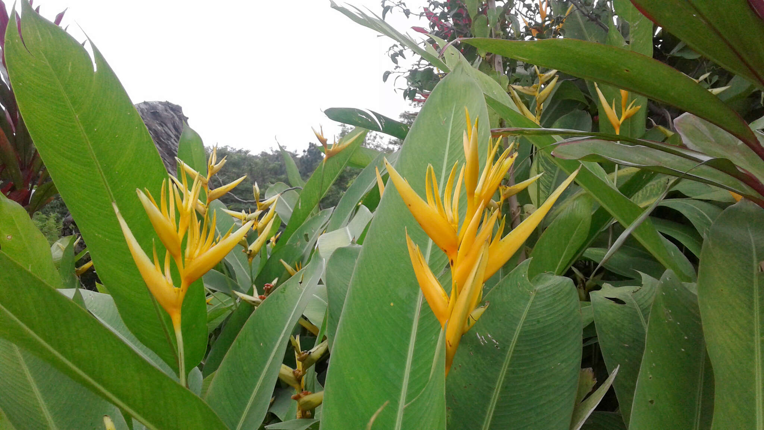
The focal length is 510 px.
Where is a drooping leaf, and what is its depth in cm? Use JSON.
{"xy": [623, 333], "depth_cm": 64.0}
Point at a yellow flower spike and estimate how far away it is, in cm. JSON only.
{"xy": [464, 308], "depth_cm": 39.1}
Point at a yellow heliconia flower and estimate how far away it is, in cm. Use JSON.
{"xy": [467, 236], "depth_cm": 41.3}
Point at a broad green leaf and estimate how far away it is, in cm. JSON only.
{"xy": [605, 199], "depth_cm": 71.2}
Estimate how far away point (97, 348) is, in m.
0.444
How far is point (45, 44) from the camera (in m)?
0.612
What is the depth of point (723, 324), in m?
0.540
